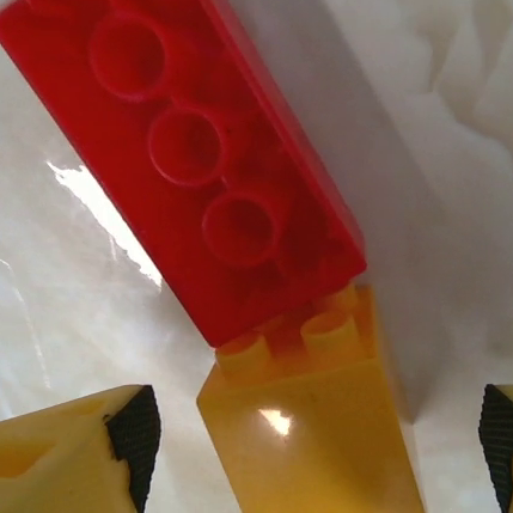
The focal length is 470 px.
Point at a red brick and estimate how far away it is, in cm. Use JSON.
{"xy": [175, 142], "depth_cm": 7.5}
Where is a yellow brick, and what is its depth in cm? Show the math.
Pixel: (306, 417)
Opposite edges: (212, 440), (392, 397)
Size in pixels = sqrt((392 - 212)**2 + (440 - 397)**2) = 185 px
True size ~ 3.2 cm
Distance = focal length * true size / size in pixels = 470 * 3.2 / 185 = 8.1 cm
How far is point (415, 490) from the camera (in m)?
0.080
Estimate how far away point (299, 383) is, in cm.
7.6
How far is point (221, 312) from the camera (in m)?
0.082
